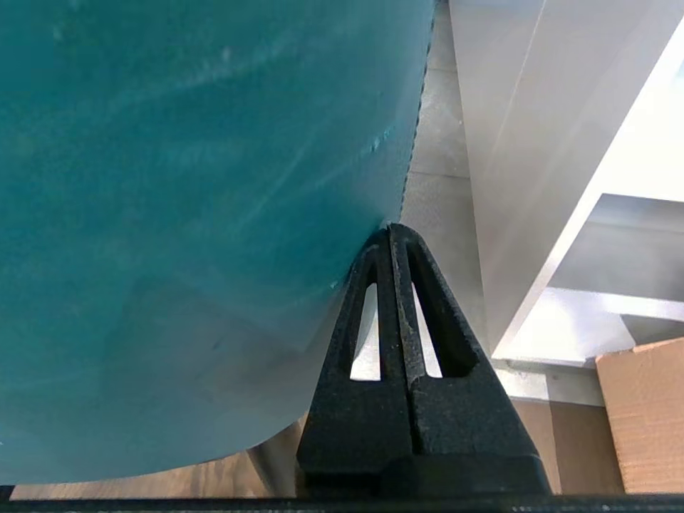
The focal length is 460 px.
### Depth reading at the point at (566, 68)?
Looks like 59.4 cm.

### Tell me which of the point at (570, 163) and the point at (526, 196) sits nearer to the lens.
The closer one is the point at (570, 163).

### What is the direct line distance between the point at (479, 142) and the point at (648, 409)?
It comes to 69.9 cm.

